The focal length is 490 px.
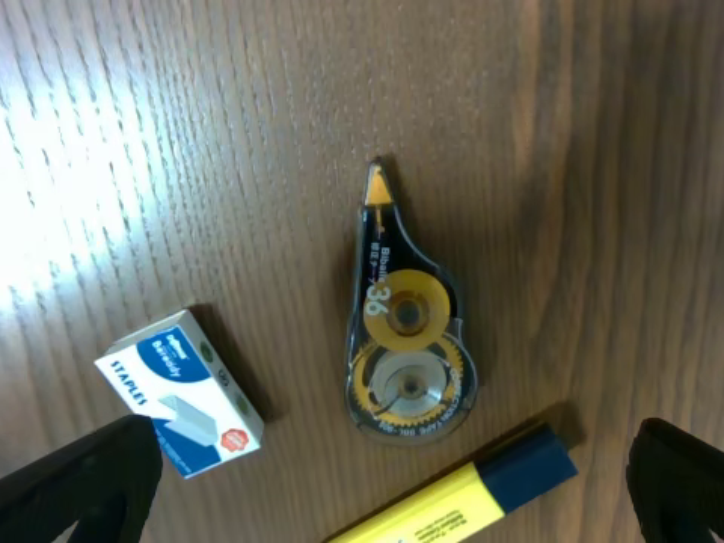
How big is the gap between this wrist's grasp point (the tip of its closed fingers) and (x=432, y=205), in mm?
90

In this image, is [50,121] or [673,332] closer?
[50,121]

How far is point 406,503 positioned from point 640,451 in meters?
0.121

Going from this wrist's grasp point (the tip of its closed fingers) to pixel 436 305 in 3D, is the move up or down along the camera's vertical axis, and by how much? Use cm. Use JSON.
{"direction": "up", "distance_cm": 2.3}

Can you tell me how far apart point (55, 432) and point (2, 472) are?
0.084ft

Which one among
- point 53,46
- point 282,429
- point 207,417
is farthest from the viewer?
point 282,429

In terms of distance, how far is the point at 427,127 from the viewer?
15.5 centimetres

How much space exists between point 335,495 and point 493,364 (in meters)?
0.082

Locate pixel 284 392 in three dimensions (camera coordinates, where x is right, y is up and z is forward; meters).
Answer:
(-0.028, -0.044, 0.180)

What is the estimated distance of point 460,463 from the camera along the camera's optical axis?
19.6 centimetres

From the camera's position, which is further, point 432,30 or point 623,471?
point 623,471

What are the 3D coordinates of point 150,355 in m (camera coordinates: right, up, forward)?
(-0.065, -0.026, 0.156)

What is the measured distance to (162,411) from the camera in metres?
0.162

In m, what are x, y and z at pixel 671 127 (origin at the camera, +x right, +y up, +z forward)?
(0.106, 0.049, 0.160)

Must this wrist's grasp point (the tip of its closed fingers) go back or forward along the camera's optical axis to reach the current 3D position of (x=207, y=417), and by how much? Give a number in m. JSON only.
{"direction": "forward", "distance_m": 0.068}

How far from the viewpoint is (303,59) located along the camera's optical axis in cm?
14.7

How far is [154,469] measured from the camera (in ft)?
0.322

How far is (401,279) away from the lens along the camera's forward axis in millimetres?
157

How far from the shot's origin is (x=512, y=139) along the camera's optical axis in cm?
15.8

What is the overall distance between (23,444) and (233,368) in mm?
79

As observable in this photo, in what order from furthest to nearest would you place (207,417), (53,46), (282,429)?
(282,429)
(207,417)
(53,46)

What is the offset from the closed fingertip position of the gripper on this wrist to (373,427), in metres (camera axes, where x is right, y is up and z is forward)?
(0.000, -0.023, 0.082)

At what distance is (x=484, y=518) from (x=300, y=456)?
75mm

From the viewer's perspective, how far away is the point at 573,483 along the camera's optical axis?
0.204 metres

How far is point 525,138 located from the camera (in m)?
0.158

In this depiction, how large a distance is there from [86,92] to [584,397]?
0.664ft

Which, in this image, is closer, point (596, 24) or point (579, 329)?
point (596, 24)
